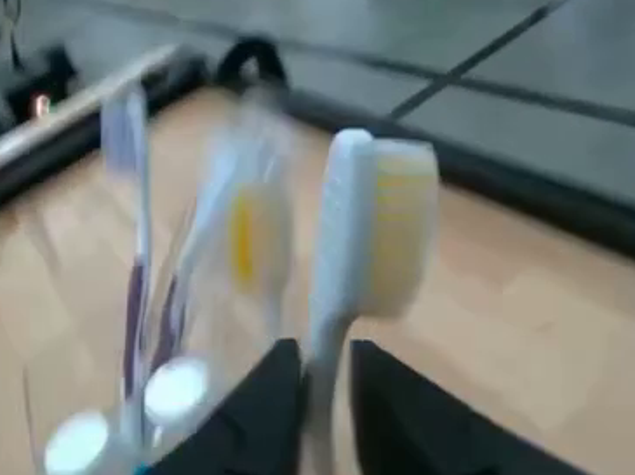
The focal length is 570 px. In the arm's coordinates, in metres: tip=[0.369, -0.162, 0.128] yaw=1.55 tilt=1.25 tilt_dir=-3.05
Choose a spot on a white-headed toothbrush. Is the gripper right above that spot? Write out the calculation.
White-headed toothbrush: pixel (354, 237)
Where the gripper would land: (332, 364)
Error right in the picture ≈ 0.011 m
Error up in the picture ≈ 0.000 m
Picture right, in the arm's axes = (cos(yaw), sin(yaw)) = (cos(1.55), sin(1.55)) = (0.021, 1.000)
Picture up, in the arm's axes = (-sin(yaw), cos(yaw)) = (-1.000, 0.021)
Move = error right · picture right + error up · picture up = 0.011 · (0.021, 1.000) + 0.000 · (-1.000, 0.021) = (0.000, 0.011) m
New position = tip + move = (0.369, -0.162) + (0.000, 0.011) = (0.369, -0.151) m
Distance to move = √(0.000² + 0.011²) = 0.011 m
Lined up (within 0.02 m)? 0.011 < 0.02, so yes
